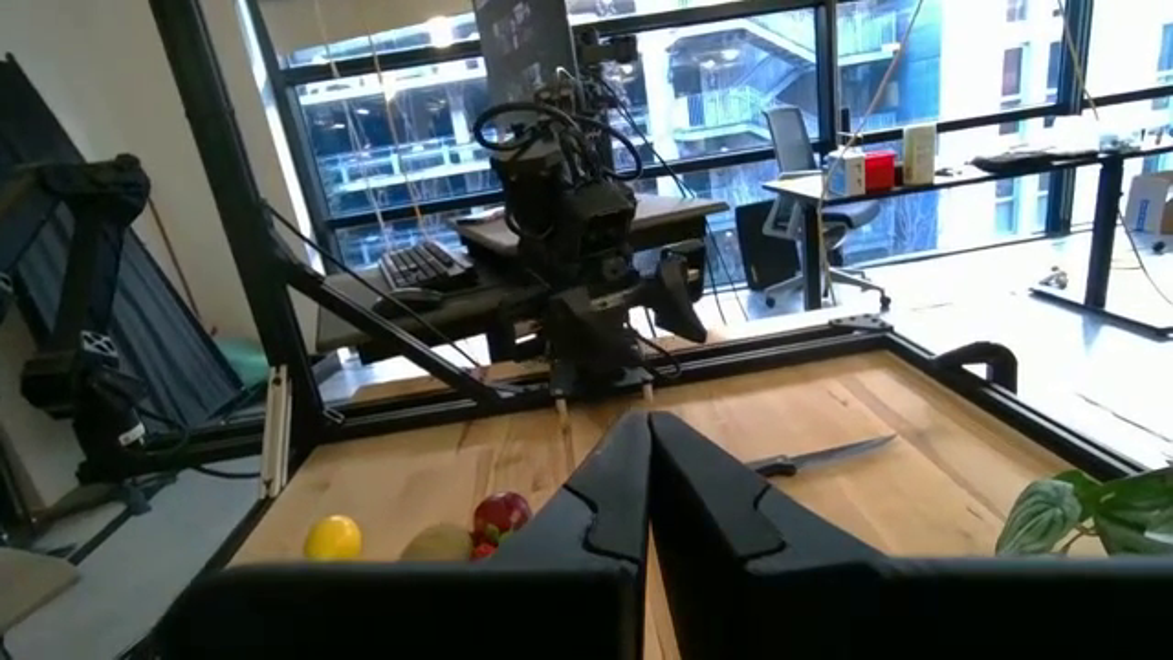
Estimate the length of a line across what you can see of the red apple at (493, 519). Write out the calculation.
Physical size ≈ 4.8 cm
Edges: (473, 535), (523, 498)
Size in the image = √((523 − 473)² + (535 − 498)²) = 62 px
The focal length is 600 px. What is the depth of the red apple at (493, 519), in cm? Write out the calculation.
Depth = focal length × physical size ÷ size in the image = 600 × 4.8 ÷ 62 = 46.5 cm
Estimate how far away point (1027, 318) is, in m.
2.789
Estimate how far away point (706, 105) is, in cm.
343.7
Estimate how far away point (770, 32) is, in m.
3.334
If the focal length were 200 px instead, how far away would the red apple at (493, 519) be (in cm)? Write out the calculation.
Depth = focal length × physical size ÷ size in the image = 200 × 4.8 ÷ 62 = 15.5 cm
